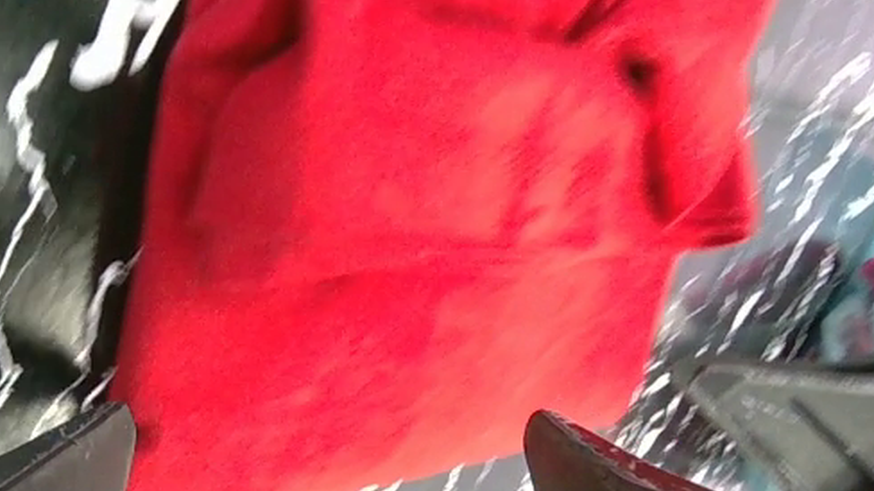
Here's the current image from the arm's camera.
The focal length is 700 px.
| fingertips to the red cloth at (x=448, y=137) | 7 cm |
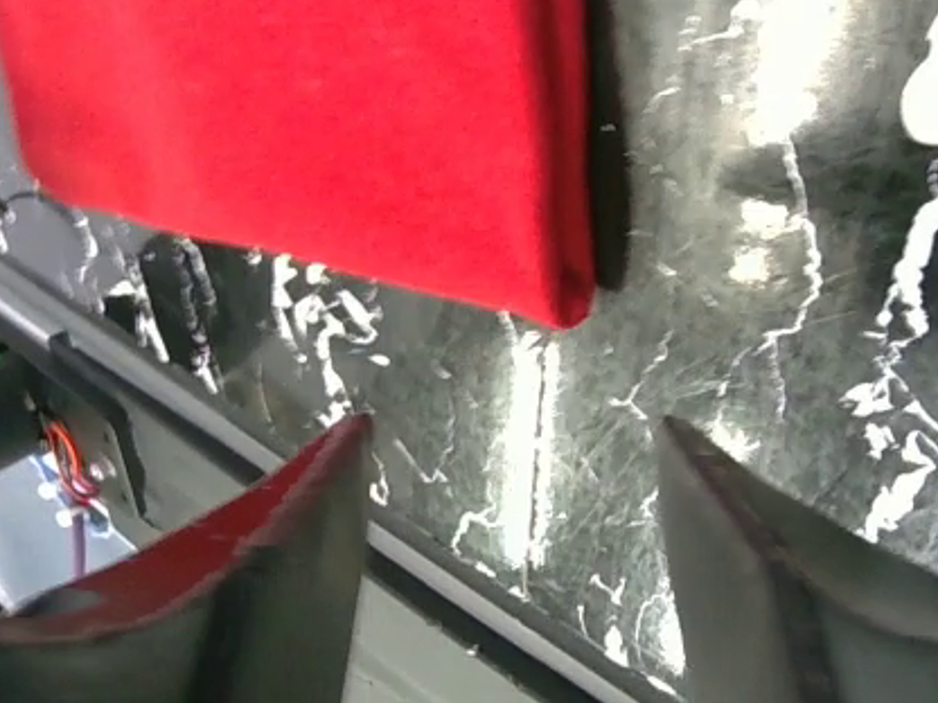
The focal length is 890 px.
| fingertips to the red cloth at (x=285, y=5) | 12 cm |
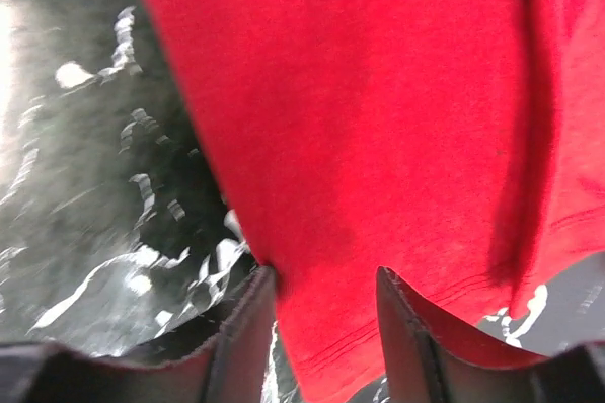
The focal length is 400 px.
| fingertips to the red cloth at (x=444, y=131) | 7 cm |
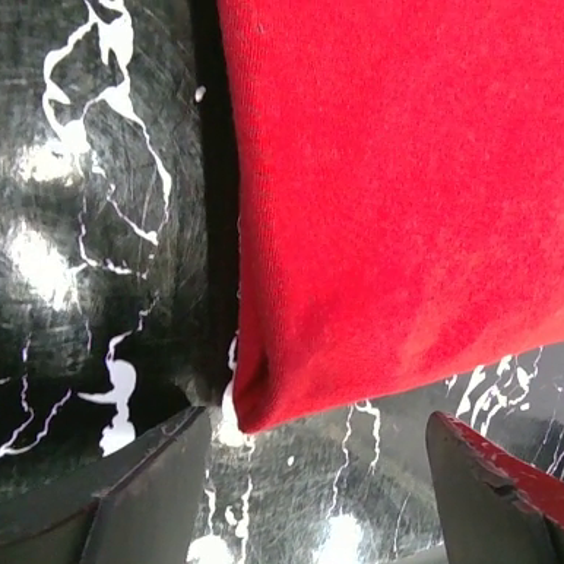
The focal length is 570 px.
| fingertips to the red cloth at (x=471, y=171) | 9 cm |
